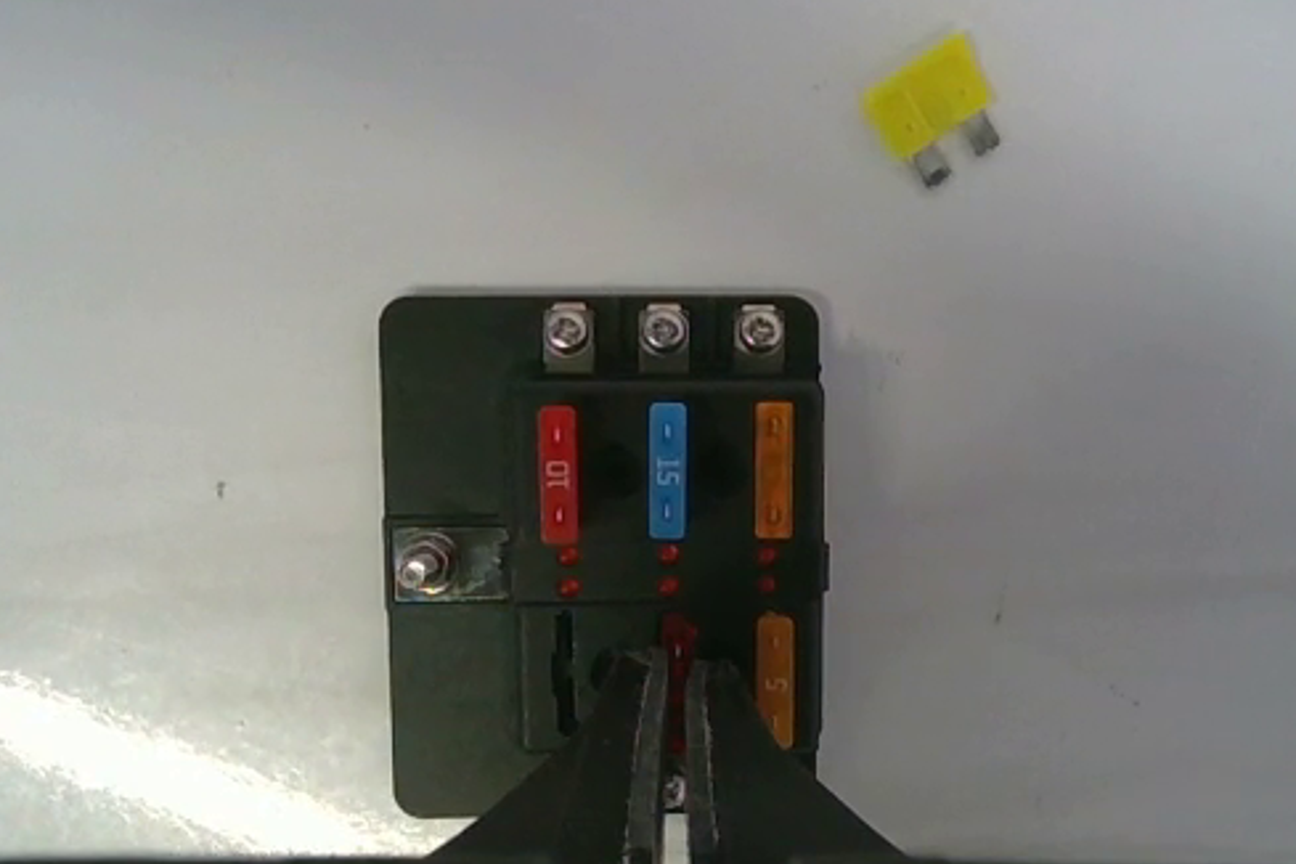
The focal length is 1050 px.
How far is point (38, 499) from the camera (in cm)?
17.0
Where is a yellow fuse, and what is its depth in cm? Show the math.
Location: (939, 96)
Endpoints: (886, 147), (988, 81)
Span in pixels = sqrt((988 - 886)^2 + (147 - 81)^2) = 121 px
Real span: about 2.0 cm
Distance from the camera = focal length * real span / span in pixels = 1050 * 2.0 / 121 = 17.4 cm
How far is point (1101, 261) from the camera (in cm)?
17.4
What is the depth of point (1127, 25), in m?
0.17
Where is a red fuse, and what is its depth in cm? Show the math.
Location: (557, 422)
Endpoints: (556, 406), (560, 544)
Span in pixels = sqrt((560 - 556)^2 + (544 - 406)^2) = 138 px
Real span: about 2.1 cm
Distance from the camera = focal length * real span / span in pixels = 1050 * 2.1 / 138 = 16.0 cm
